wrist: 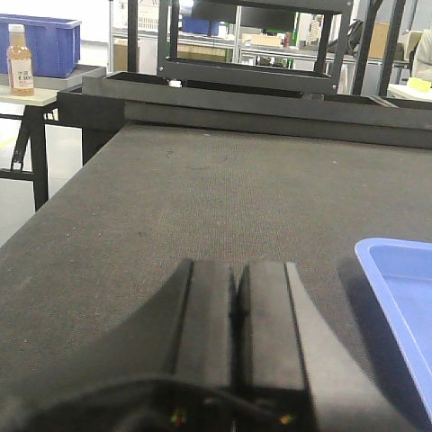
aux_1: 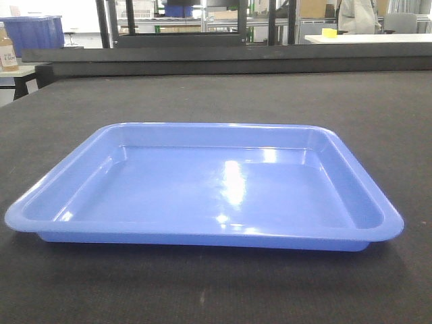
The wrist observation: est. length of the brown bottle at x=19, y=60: 18.9 cm
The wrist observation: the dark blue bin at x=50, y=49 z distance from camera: 128.2 cm
